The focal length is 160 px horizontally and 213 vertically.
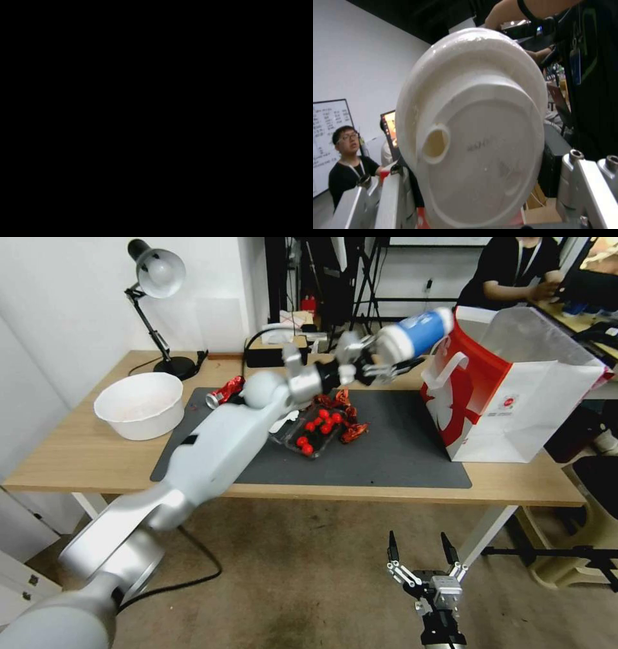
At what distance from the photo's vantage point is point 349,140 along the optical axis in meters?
1.357

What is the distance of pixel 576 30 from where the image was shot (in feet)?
1.978

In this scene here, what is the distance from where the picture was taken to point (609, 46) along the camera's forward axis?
0.510 m

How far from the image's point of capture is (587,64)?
1.908 feet

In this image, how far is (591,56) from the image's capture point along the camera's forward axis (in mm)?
563

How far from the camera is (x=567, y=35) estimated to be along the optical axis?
0.645 meters

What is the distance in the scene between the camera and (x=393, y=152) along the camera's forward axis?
112.4 cm

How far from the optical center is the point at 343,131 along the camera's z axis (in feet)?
4.482

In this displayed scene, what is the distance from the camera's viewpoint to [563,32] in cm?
64.8
